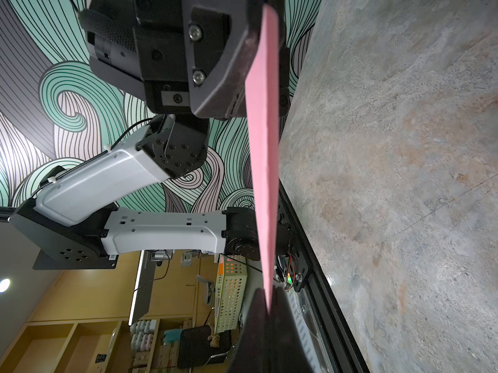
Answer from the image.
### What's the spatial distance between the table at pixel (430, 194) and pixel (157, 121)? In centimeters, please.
About 31.1 cm, straight-line.

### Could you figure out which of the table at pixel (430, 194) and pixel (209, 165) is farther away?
The farther one is pixel (209, 165).

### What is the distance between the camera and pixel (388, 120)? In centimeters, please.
Depth: 24.3 cm.

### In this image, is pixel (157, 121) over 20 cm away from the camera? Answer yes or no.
yes

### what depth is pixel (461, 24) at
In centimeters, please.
Roughly 17.2 cm.

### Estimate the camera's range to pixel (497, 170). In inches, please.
Estimated at 5.5 in.

